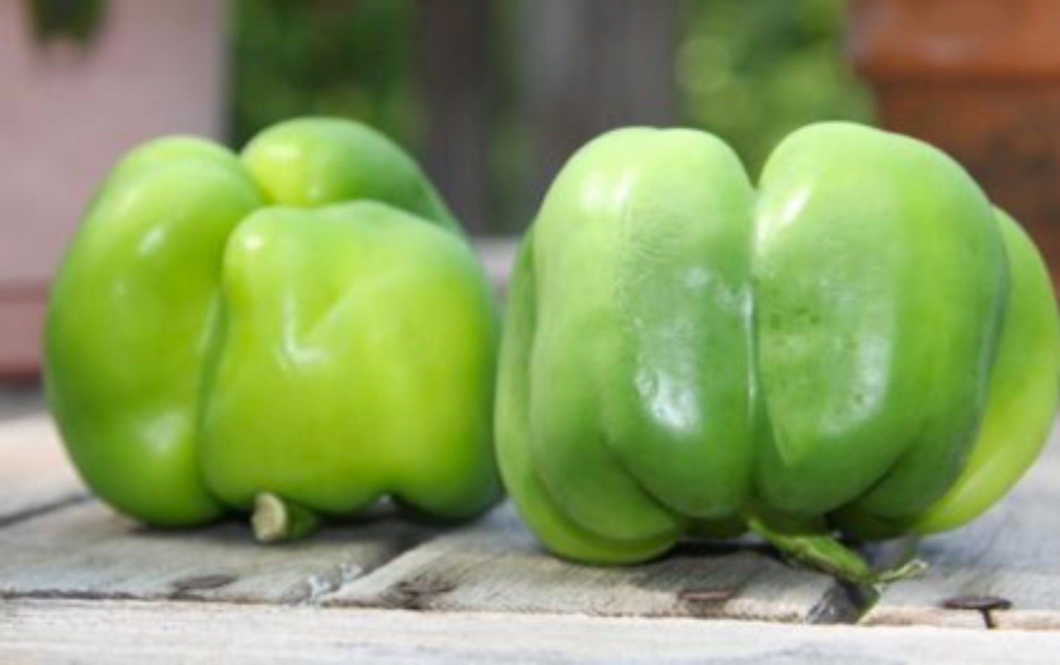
The green bell pepper at (274, 335) appears at a camera distance of 69cm.
Measured from the camera, the farther of the spot at pixel (402, 179) and the spot at pixel (801, 360) is the spot at pixel (402, 179).
Seen from the camera, the pepper stem at (822, 548) lies at a depth of 63cm.
From where the picture was taken, the spot at pixel (229, 401) is about 69cm away.
